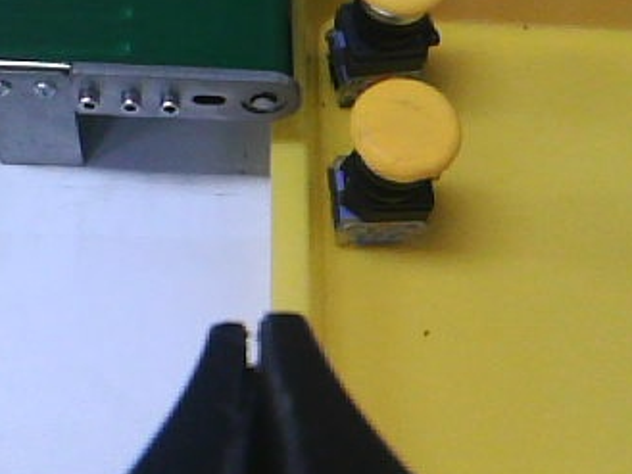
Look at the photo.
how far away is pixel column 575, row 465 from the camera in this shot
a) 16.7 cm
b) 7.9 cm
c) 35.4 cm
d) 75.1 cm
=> c
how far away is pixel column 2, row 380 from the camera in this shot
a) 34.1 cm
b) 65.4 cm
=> a
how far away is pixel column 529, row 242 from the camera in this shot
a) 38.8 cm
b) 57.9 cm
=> a
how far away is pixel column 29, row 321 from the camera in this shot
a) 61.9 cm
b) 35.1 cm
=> b
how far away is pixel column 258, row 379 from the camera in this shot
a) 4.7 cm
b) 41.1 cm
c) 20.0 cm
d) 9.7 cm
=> d
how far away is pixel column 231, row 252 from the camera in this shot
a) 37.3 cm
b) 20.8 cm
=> a
